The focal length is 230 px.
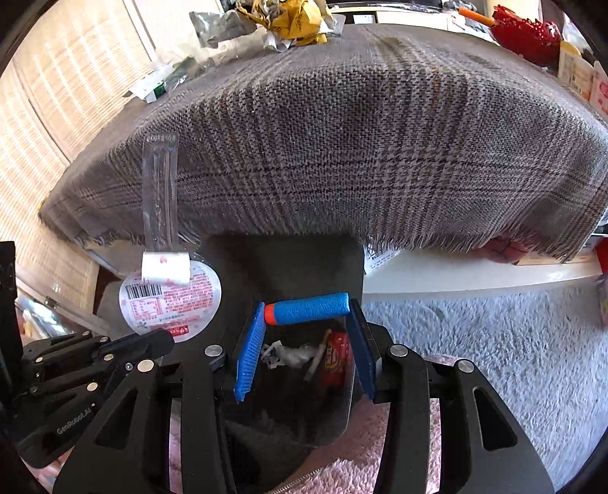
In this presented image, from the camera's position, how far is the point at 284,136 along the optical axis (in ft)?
0.430

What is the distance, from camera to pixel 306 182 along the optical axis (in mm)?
164

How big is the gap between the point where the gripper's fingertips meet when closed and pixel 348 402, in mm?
89

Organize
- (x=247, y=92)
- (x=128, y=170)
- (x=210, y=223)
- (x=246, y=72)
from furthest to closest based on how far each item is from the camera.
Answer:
(x=210, y=223) → (x=128, y=170) → (x=246, y=72) → (x=247, y=92)

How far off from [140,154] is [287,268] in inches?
6.72

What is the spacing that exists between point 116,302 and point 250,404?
2.120 ft

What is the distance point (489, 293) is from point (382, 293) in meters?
0.227

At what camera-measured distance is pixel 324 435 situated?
137 mm

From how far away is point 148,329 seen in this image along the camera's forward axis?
4.71 inches

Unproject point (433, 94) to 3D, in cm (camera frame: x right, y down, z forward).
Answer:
(7.0, -8.3, 9.1)

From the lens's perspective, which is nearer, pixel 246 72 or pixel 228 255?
pixel 246 72

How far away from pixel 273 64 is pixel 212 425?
0.208 metres

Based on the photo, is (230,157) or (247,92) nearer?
(247,92)

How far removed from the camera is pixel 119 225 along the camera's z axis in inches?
9.80

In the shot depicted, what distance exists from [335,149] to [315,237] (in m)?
0.108

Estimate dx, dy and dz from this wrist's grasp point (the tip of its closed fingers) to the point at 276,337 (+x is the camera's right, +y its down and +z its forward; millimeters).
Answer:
(-49, 118, 264)

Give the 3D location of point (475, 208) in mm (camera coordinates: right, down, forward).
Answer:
(145, -35, 157)

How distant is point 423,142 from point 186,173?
0.569 ft

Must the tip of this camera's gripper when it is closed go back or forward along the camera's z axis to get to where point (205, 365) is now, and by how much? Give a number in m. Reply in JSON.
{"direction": "back", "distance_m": 0.060}

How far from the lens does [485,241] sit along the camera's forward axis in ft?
0.631

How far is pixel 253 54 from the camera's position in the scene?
0.656 ft

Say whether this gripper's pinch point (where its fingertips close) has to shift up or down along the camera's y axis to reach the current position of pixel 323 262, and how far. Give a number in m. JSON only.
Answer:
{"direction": "up", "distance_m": 0.025}

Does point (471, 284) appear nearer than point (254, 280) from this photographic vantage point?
No

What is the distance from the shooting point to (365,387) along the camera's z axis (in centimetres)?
7.4

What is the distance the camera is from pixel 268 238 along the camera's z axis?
242 millimetres

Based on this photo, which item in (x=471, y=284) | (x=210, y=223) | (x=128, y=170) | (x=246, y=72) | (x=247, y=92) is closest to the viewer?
(x=247, y=92)

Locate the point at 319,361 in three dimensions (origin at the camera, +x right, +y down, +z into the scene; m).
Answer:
(0.026, 0.181, 0.350)
